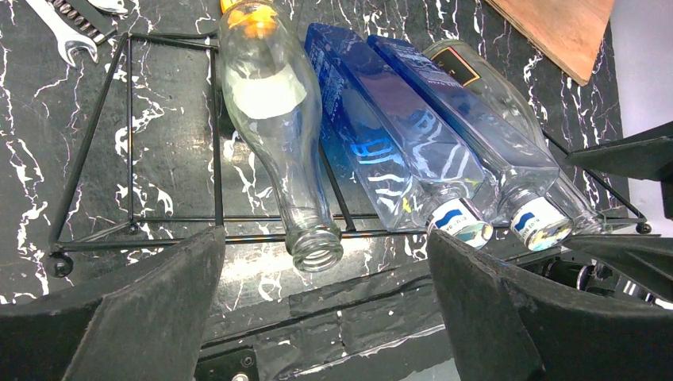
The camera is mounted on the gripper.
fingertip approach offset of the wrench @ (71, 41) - 0.25 m.
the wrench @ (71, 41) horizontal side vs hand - Left.
